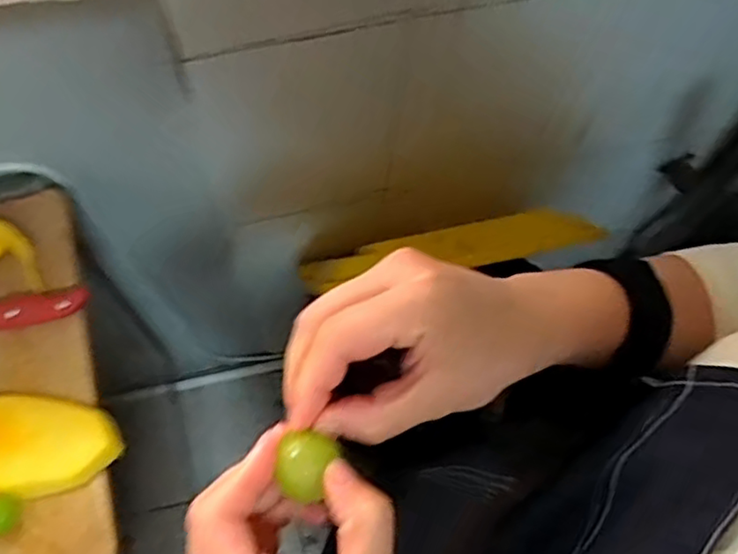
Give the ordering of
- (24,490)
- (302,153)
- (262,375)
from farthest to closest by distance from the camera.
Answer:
(262,375) > (302,153) > (24,490)

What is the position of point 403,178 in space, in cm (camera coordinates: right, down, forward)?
(4.4, -12.9, 85.7)

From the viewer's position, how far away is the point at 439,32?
0.598 metres

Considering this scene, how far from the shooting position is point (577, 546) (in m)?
0.264

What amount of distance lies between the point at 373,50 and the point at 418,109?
133mm

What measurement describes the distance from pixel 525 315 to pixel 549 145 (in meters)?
0.721

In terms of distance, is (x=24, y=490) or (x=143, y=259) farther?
(x=143, y=259)

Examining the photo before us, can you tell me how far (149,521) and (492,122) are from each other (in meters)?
0.918

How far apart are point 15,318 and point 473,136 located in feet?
1.923

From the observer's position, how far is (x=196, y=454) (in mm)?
1278

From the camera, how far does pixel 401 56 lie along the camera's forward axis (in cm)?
61.9

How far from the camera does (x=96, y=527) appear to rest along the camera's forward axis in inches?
19.08

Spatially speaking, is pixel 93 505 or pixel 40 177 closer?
pixel 93 505

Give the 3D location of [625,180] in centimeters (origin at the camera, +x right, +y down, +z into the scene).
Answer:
(39.4, -14.8, 102.2)

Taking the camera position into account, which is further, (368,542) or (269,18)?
(269,18)

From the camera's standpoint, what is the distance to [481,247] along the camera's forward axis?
688 millimetres

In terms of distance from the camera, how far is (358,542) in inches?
9.53

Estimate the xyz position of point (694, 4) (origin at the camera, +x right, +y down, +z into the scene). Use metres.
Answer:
(0.338, -0.283, 0.701)

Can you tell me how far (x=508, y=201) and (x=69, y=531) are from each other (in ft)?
2.654

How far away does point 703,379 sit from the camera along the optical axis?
277 mm

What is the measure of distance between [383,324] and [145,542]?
1083mm

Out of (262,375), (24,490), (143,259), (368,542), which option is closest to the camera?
(368,542)

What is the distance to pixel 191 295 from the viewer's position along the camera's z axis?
3.154ft
